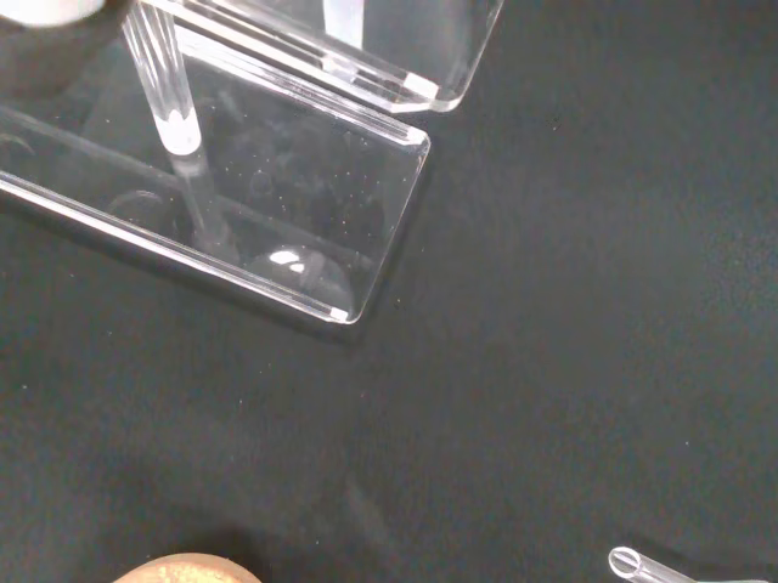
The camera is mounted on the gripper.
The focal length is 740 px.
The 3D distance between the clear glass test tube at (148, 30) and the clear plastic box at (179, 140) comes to 7.6 cm.
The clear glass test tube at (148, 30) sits 23.6 cm from the camera.
